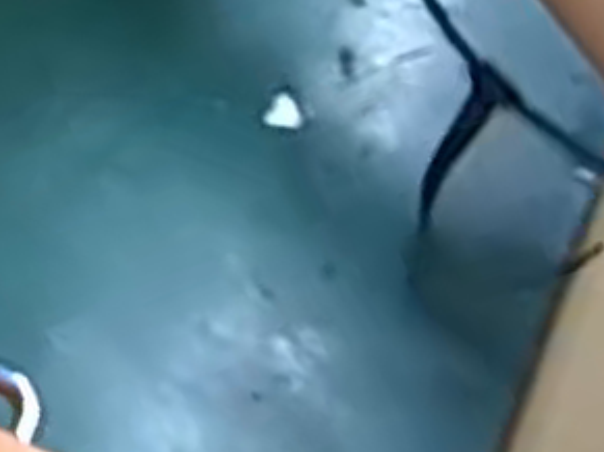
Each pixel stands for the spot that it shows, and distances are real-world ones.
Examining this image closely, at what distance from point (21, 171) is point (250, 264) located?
0.283ft

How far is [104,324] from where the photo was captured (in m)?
0.549

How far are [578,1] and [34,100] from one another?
0.217m

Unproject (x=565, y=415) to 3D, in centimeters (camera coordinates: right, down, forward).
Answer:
(12.0, 8.7, 78.1)

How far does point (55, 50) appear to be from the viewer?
0.588m

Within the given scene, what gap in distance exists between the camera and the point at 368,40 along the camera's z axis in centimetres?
60.8

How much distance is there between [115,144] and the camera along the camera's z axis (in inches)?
22.65

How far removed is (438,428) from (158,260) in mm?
109

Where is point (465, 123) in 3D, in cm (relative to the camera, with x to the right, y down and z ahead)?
(5.4, -3.4, 55.5)

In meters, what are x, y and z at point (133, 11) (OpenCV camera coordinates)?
(-0.062, -0.080, 0.606)

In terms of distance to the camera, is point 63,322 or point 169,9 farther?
point 169,9

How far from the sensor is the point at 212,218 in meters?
0.569

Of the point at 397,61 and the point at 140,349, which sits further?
the point at 397,61

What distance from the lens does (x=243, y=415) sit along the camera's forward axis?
1.779 ft

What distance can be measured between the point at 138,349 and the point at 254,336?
0.040 meters

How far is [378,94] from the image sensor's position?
605 mm

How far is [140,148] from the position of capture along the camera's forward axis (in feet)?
1.893

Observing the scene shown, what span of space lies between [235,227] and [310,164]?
41 mm

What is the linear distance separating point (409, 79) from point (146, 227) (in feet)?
0.379

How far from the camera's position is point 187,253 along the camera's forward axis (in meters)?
0.562
